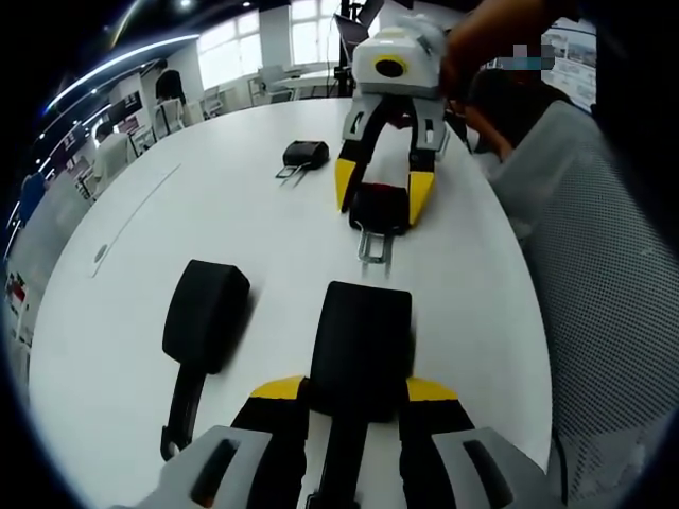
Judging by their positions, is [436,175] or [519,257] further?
[436,175]

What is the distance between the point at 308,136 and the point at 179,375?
15.29 inches

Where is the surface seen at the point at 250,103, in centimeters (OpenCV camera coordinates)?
(-192.8, -325.4, 305.8)

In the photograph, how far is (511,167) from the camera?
226 mm

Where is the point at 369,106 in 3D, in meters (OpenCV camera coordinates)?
(0.018, -0.164, 0.176)

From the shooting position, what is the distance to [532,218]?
210mm

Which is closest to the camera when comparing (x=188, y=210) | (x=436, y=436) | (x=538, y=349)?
(x=436, y=436)

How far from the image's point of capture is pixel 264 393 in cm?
7.9

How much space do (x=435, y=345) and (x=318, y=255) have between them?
111 mm

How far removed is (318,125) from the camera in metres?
0.37

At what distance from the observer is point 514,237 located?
19.3 centimetres

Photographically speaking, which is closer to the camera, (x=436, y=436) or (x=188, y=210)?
(x=436, y=436)

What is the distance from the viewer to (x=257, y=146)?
0.33 m

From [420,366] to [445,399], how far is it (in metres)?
0.05

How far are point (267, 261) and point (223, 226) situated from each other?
3.17 inches

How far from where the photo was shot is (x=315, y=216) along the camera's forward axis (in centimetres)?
20.5

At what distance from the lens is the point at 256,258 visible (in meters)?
0.18

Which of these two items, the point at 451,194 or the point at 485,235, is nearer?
the point at 485,235

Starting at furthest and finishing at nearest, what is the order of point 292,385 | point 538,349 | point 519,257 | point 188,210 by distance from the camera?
point 188,210, point 519,257, point 538,349, point 292,385

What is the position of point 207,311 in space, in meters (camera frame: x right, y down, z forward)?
(-0.089, 0.024, 0.117)

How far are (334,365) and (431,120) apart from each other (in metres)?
0.21

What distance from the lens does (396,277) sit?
165 mm

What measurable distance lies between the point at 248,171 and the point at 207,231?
0.12 m
